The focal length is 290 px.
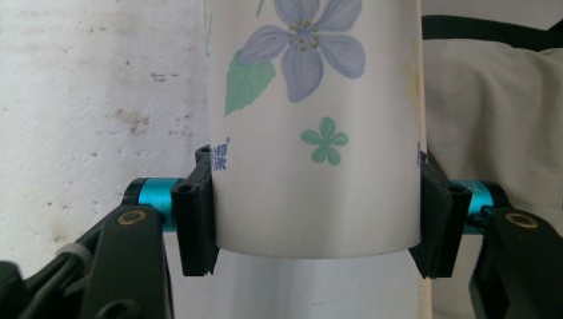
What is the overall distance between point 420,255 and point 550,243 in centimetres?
2.6

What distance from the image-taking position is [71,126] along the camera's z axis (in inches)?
6.61

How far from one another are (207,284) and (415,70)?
152mm

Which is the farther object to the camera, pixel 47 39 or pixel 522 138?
pixel 522 138

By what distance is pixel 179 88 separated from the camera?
176mm

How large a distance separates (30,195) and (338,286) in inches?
7.22

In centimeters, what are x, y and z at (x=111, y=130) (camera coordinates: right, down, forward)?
(-10.1, -1.7, 16.9)

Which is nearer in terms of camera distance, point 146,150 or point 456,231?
point 456,231

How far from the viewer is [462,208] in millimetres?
60

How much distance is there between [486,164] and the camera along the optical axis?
316 mm

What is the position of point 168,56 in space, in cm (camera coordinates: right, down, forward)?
(-7.0, -6.4, 17.8)

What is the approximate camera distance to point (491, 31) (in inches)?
14.23

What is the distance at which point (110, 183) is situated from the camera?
0.166 meters

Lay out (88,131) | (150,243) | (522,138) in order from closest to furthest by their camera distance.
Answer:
(150,243), (88,131), (522,138)

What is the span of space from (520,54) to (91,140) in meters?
0.442

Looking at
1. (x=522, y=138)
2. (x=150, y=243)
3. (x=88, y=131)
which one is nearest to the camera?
(x=150, y=243)

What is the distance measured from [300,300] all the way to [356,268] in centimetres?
3.8

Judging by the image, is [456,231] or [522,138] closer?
[456,231]

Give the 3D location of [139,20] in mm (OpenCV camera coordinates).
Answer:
(-89, -87, 179)

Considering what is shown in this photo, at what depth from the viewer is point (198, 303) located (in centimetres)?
16.1

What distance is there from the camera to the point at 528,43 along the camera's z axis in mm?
363

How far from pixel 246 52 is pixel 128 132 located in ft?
0.461

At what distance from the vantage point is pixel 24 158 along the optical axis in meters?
0.164
